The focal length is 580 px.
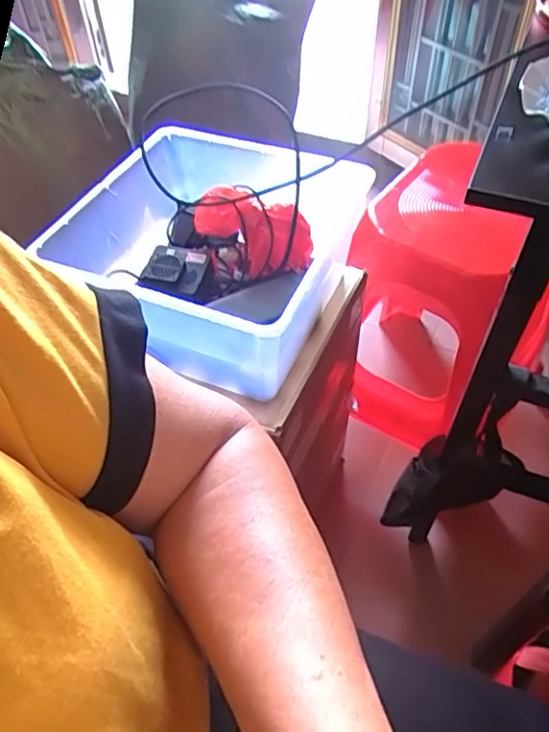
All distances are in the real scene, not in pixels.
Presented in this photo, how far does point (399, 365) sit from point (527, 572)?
582mm

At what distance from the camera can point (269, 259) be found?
757 millimetres

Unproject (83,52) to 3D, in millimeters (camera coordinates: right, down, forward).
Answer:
(-626, -1024, 1904)

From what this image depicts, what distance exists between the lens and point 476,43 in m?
1.437

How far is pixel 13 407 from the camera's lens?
0.745 feet

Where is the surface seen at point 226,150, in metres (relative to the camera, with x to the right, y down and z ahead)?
(-0.061, -0.278, 0.752)

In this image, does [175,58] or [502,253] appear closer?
[502,253]

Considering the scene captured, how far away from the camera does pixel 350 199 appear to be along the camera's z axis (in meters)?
0.718

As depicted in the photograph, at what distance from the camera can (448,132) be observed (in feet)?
5.121

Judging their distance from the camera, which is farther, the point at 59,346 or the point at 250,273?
the point at 250,273

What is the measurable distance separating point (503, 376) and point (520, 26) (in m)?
1.002

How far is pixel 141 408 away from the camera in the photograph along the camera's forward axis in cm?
27.9

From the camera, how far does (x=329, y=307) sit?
29.32 inches

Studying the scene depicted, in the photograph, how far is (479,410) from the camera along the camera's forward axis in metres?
0.689

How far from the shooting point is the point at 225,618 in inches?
10.20

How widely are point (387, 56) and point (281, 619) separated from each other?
1.556m

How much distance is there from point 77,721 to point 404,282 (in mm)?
762

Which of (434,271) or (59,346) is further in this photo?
(434,271)

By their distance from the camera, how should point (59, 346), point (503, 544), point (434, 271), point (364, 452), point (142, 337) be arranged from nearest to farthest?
point (59, 346)
point (142, 337)
point (434, 271)
point (503, 544)
point (364, 452)

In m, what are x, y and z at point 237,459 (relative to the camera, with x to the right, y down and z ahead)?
(-0.020, 0.051, 0.315)

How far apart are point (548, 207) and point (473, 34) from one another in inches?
48.09

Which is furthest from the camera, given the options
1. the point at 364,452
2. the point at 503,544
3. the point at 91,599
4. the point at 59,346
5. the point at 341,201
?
the point at 364,452

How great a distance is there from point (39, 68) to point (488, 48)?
41.39 inches
